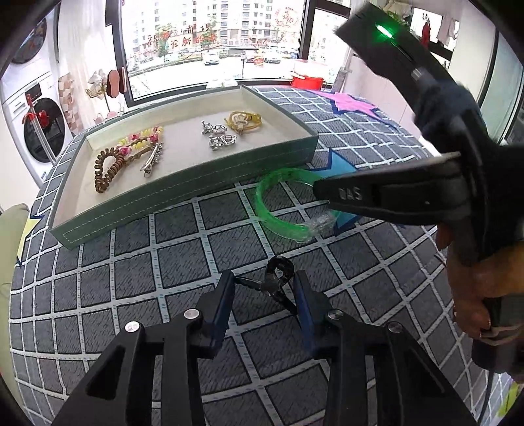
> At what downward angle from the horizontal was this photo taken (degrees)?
51°.
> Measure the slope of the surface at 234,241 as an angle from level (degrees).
0°.
